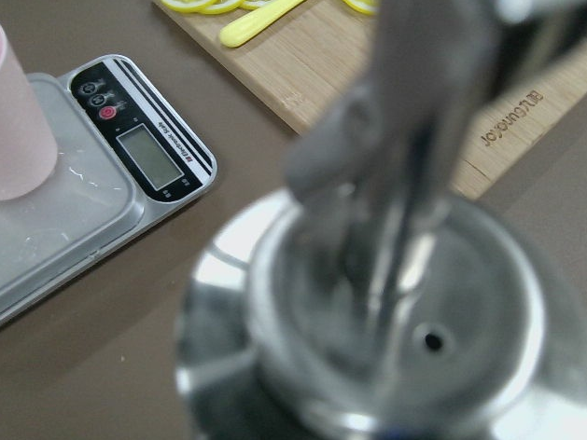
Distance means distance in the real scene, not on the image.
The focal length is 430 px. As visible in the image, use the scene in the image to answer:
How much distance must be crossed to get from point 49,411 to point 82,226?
0.345 feet

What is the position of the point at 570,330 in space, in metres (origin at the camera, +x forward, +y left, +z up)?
(0.116, -0.075, -0.030)

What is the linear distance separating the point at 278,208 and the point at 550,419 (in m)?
0.09

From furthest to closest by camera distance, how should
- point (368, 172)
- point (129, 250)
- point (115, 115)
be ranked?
point (115, 115) → point (129, 250) → point (368, 172)

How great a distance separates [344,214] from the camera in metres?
0.11

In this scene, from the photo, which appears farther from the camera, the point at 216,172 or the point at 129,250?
the point at 216,172

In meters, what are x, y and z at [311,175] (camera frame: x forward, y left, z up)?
(0.098, -0.004, 0.010)

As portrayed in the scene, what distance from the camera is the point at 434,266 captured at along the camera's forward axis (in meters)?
0.11

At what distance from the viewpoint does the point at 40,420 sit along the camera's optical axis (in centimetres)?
24.1

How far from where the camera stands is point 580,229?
0.30 metres

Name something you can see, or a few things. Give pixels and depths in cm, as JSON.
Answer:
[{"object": "cap", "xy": [387, 322], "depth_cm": 10.3}]

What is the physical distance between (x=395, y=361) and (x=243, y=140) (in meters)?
0.25

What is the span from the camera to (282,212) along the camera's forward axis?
12.5cm

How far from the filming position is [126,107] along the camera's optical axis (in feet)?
1.02

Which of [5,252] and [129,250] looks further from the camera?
[129,250]

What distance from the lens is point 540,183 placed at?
312 mm

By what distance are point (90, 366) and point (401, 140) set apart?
248 millimetres

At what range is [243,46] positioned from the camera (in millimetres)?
345
